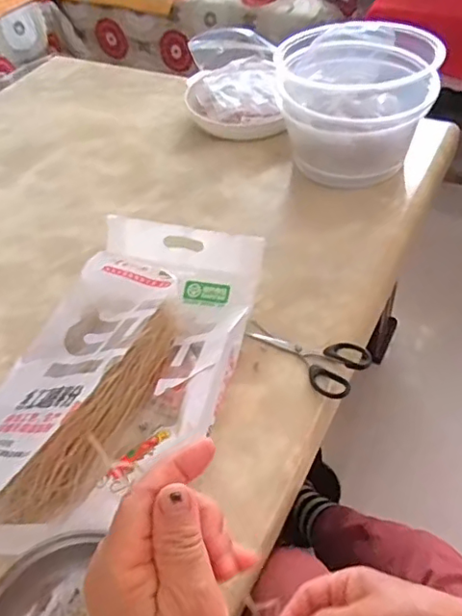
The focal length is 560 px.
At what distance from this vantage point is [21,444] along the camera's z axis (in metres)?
0.519

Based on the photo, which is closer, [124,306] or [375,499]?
[124,306]

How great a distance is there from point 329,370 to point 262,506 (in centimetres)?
17.0

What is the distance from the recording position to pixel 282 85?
80.5 centimetres

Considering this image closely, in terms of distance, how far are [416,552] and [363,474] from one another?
0.424 metres

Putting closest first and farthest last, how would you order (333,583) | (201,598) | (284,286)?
(201,598) → (333,583) → (284,286)

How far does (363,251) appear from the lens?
76.8cm

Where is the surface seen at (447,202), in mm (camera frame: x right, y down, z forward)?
(586, -284, 1508)

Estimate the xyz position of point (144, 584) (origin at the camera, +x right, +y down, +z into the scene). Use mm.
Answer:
(-36, 114, 227)

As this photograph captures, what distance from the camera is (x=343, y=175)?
2.694 feet

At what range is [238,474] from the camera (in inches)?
21.09

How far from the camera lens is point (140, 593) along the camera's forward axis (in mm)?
225

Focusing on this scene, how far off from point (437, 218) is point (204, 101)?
0.838 meters

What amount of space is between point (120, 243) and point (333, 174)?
0.324m

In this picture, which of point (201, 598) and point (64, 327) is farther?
point (64, 327)

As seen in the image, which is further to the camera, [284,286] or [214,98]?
[214,98]

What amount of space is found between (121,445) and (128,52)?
1568 mm

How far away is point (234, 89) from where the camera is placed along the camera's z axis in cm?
92.7

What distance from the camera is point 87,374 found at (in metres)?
0.559

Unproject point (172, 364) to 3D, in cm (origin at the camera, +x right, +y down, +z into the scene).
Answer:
(-6.4, 6.3, 62.4)

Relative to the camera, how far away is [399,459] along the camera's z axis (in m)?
0.994

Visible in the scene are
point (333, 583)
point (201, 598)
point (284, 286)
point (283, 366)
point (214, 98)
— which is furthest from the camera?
point (214, 98)

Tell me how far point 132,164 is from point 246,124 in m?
0.194
